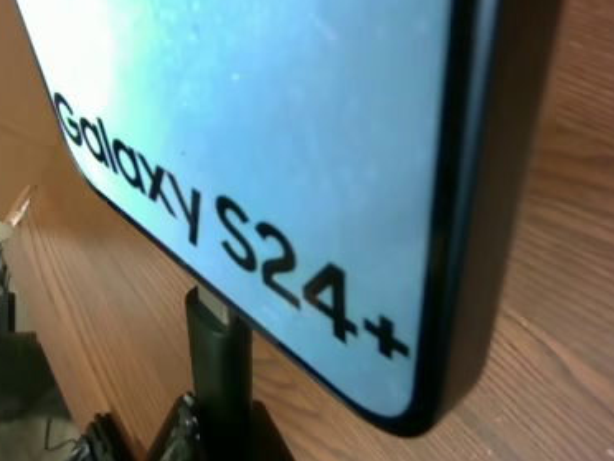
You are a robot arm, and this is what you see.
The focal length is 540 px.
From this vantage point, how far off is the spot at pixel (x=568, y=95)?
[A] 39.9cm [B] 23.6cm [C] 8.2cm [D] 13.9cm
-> A
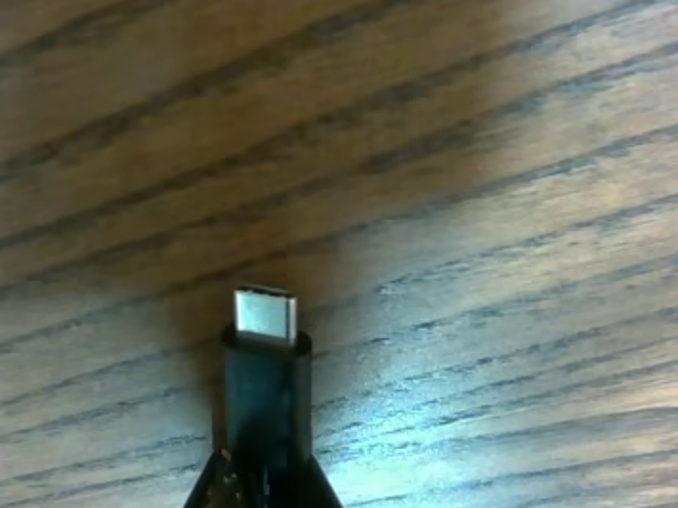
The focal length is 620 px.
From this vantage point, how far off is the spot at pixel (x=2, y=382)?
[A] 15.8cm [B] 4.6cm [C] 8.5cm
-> C
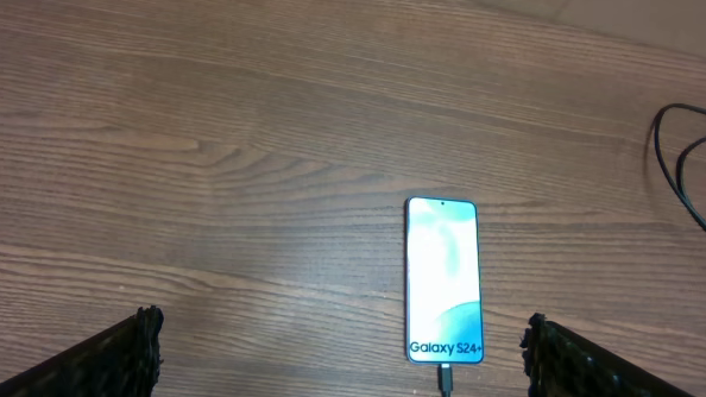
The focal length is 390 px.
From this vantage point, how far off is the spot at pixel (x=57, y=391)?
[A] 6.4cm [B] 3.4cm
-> A
